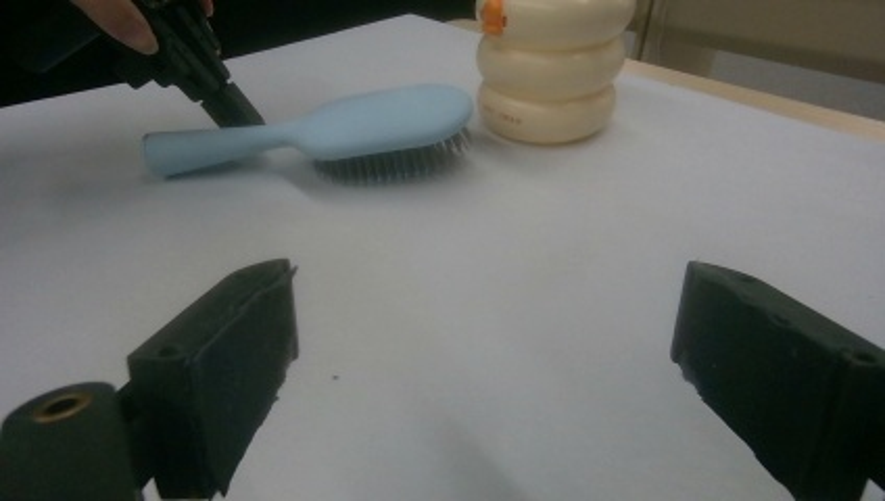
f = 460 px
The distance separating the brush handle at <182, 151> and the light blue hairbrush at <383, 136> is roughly 14.1 cm.
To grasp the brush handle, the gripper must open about 2.2 cm.
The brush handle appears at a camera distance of 30.3 cm.
